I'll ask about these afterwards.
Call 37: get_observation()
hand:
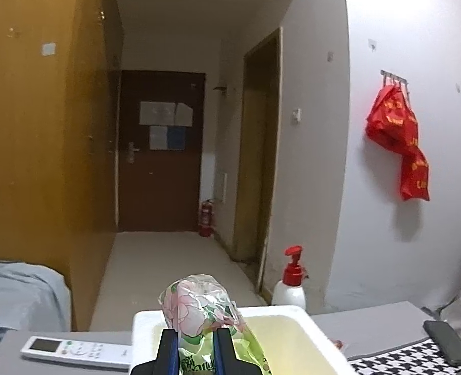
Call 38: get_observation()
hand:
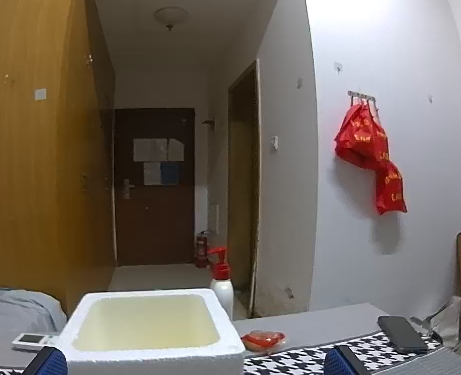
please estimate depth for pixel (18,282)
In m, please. 1.25
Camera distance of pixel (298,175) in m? 1.76
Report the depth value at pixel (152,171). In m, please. 3.91
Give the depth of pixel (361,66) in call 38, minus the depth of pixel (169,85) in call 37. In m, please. -2.08
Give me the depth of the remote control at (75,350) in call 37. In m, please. 0.38
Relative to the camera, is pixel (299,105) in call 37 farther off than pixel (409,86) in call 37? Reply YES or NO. YES
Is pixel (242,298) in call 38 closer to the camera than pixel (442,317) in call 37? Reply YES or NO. NO
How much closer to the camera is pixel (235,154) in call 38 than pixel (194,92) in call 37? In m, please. 0.76
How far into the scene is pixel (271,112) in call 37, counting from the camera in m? 2.40
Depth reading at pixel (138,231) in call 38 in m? 3.86
